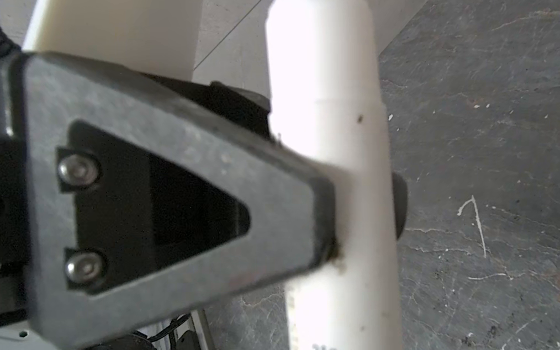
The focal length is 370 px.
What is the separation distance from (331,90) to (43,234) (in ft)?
0.249

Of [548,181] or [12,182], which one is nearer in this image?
[12,182]

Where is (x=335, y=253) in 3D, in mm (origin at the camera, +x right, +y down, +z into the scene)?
(10, 14, 67)

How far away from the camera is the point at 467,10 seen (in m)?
0.549

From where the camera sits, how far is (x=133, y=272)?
10.4 centimetres

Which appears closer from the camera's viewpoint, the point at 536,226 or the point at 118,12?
the point at 118,12

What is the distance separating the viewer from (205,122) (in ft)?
0.256

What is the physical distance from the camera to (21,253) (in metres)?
0.108

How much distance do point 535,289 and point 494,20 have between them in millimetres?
389

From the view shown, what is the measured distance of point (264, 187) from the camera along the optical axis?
0.068m

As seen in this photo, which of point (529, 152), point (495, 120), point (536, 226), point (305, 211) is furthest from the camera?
point (495, 120)

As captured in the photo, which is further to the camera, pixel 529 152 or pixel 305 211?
pixel 529 152

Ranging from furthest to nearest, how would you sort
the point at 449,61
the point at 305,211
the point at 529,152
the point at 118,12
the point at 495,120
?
the point at 449,61 → the point at 495,120 → the point at 529,152 → the point at 118,12 → the point at 305,211

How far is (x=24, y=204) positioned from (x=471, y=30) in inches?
22.49

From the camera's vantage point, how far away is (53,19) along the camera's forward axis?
12.1 cm

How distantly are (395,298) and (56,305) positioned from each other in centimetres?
8.0

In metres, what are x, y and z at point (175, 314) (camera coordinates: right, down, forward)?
(-0.021, 0.028, 0.085)

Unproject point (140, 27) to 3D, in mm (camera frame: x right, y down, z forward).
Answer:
(-42, -43, 133)

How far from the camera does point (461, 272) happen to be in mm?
313

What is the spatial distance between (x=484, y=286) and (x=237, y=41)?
0.530m

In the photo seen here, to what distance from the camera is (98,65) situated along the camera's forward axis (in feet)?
0.326

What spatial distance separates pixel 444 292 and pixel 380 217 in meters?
0.293

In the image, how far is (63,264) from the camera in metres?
0.098
